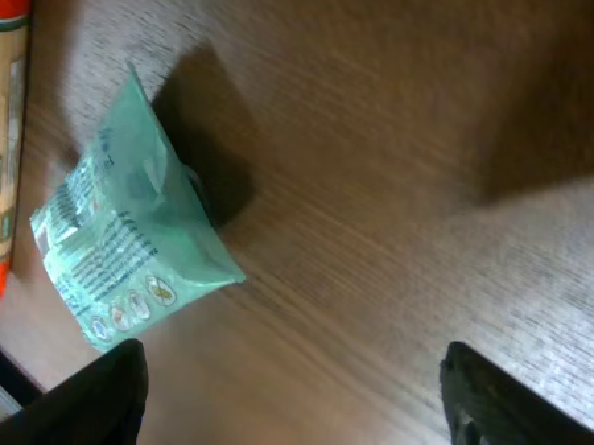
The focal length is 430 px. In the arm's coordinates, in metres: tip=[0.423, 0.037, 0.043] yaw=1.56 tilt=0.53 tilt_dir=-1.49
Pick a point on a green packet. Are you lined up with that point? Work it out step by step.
Green packet: at (139, 259)
Spot straight below the gripper: (374, 253)
Offset right in the image ~ -0.068 m
Offset up in the image ~ -0.006 m
Image right, in the arm's axes = (cos(yaw), sin(yaw)) = (cos(1.56), sin(1.56)) = (0.011, 1.000)
Image up, in the arm's axes = (-sin(yaw), cos(yaw)) = (-1.000, 0.011)
Move = offset right * image right + offset up * image up = -0.068 * (0.011, 1.000) + (-0.006) * (-1.000, 0.011) = (0.005, -0.068) m
New position = tip + move = (0.423, 0.037) + (0.005, -0.068) = (0.428, -0.031) m
Length of the move = sqrt(0.005**2 + (-0.068)**2) = 0.068 m
Lined up (within 0.02 m)? 0.068 >= 0.02, so no
